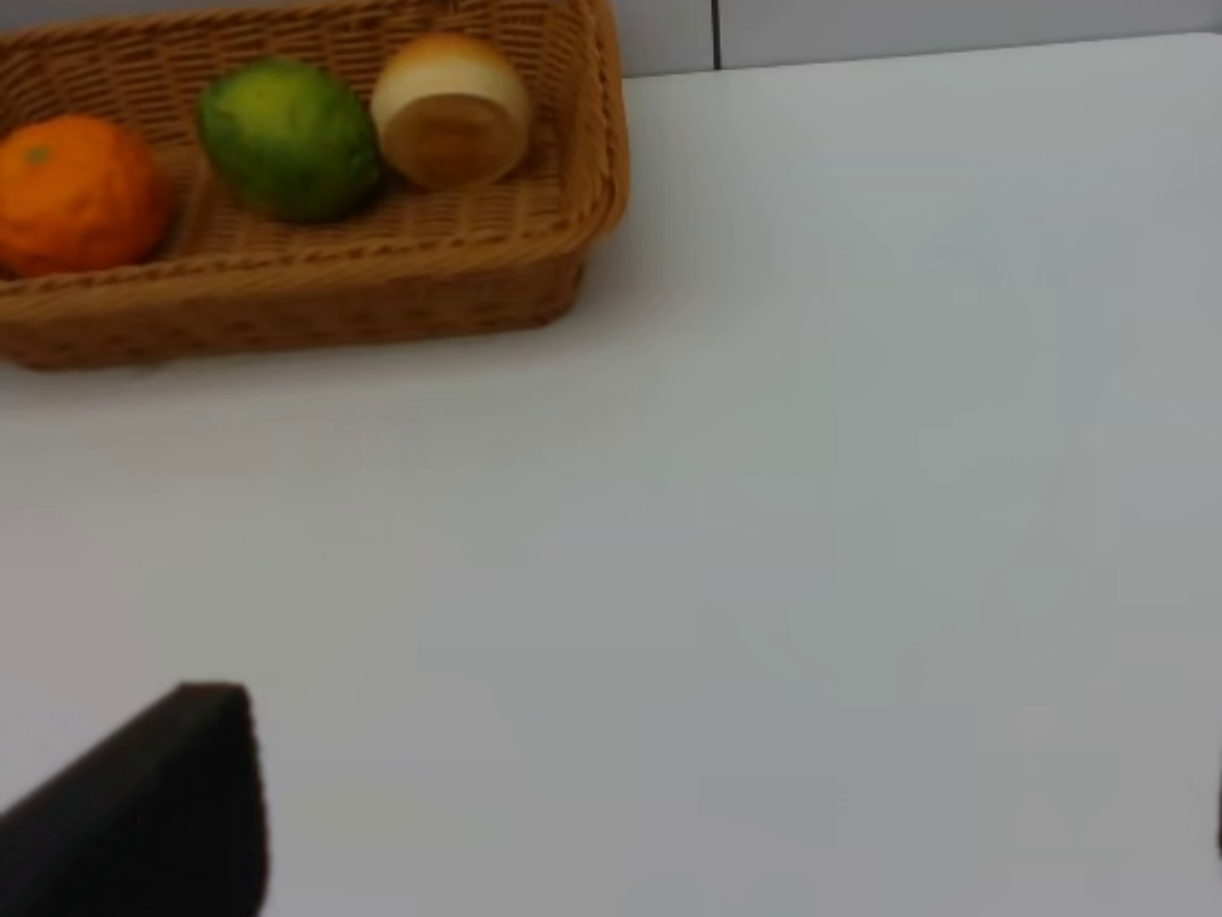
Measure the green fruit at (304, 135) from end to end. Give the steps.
Physical size ≈ 6.6 cm
Edges: (223, 176), (362, 107)
Apparent size = √((362 - 223)² + (176 - 107)²) = 155 px
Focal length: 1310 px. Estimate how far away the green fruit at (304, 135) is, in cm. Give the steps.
Depth = focal length × physical size / apparent size = 1310 × 6.6 / 155 = 55.8 cm
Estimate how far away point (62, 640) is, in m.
0.452
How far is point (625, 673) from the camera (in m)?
0.429
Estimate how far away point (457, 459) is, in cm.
49.9
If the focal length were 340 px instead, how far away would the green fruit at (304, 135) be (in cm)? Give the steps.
Depth = focal length × physical size / apparent size = 340 × 6.6 / 155 = 14.5 cm
